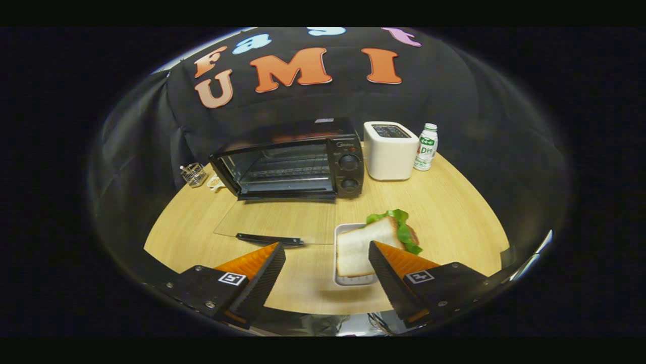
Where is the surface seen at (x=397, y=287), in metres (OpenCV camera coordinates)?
(0.060, 0.067, 0.061)

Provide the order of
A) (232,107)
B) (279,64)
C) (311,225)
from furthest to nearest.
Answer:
1. (232,107)
2. (279,64)
3. (311,225)

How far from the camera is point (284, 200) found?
0.39 metres

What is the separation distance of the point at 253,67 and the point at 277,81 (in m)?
0.19

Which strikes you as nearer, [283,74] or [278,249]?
[278,249]

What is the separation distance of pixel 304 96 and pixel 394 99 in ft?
1.46

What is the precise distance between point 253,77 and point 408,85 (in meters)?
0.80

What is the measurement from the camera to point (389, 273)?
8.0cm

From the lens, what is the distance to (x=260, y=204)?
390mm

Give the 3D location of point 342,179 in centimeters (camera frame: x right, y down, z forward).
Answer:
(7.7, -1.4, 31.1)

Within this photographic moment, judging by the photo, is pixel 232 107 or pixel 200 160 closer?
pixel 232 107

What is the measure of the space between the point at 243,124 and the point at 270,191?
2.218 feet

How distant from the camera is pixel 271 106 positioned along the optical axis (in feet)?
2.32

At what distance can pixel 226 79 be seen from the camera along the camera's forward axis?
60.8 centimetres

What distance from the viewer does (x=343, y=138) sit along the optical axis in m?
0.25

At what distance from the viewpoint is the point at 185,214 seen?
400 mm

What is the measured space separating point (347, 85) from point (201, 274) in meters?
0.73

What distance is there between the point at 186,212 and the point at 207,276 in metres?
0.53

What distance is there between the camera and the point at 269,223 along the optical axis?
0.33 m

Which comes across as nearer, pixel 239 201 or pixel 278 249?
pixel 278 249

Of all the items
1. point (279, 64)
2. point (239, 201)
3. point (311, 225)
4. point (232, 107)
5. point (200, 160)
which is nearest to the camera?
point (311, 225)

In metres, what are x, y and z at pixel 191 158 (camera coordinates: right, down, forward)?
(-1.082, -0.261, 1.029)

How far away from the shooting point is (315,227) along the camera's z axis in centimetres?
30.7
